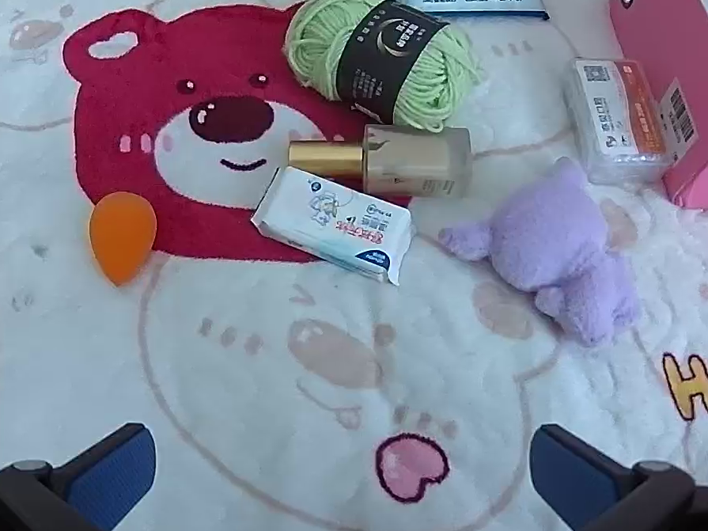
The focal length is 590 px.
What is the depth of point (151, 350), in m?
0.316
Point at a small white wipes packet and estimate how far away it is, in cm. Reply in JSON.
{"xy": [334, 225], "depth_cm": 33.2}
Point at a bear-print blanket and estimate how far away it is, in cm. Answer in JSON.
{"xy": [253, 358], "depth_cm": 31.6}
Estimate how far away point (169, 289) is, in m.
0.331
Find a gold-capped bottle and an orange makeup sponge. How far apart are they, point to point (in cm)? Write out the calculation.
Gold-capped bottle: at (395, 162), depth ≈ 34.1 cm
Orange makeup sponge: at (124, 237), depth ≈ 32.1 cm
Difference in the image plane ≈ 16.2 cm
Depth difference = 34.1 − 32.1 = 2.0 cm
Distance = √(difference in the image plane² + depth difference²) = √(16.2² + 2.0²) = 16.3 cm
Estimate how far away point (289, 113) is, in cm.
37.6
